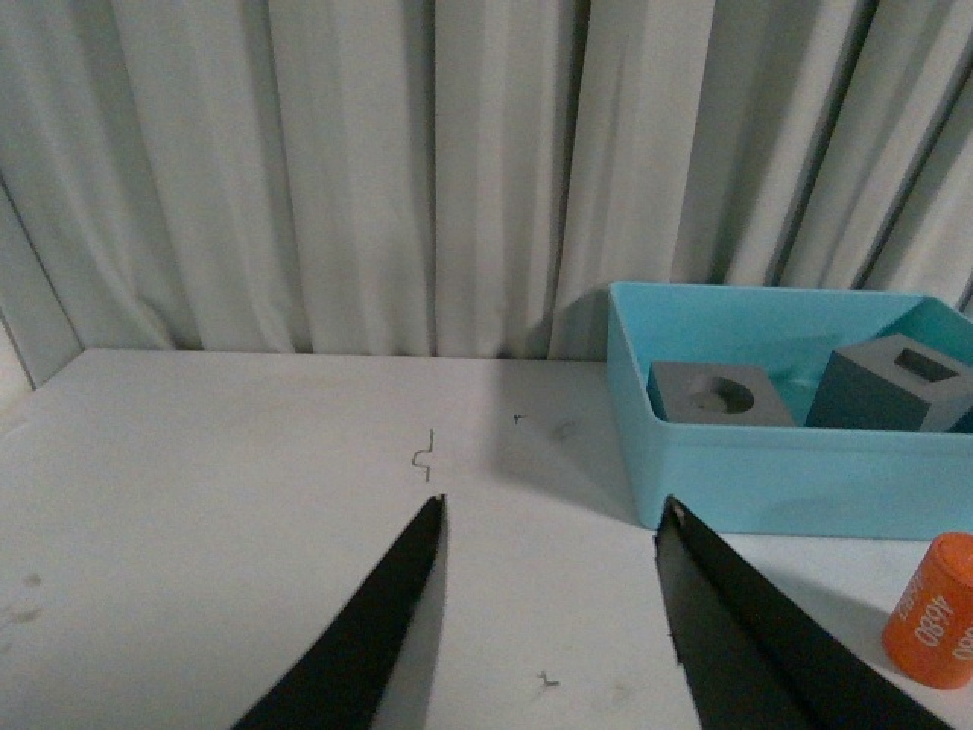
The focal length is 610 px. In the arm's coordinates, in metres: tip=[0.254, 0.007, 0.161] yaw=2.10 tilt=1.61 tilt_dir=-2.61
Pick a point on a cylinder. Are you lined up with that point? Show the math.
Cylinder: pixel (935, 613)
Spot straight below the gripper: below the image
Error right in the image ≈ 0.249 m
Error up in the image ≈ 0.154 m
Image right, in the arm's axes = (cos(yaw), sin(yaw)) = (cos(2.10), sin(2.10)) = (-0.505, 0.863)
Image up, in the arm's axes = (-sin(yaw), cos(yaw)) = (-0.863, -0.505)
Move = error right × image right + error up × image up = 0.249 × (-0.505, 0.863) + 0.154 × (-0.863, -0.505) = (-0.259, 0.137) m
New position = tip + move = (0.254, 0.007) + (-0.259, 0.137) = (-0.005, 0.144) m
Length of the move = √((-0.259)² + 0.137²) = 0.293 m
Lined up (within 0.02 m)? 0.293 ≥ 0.02, so no
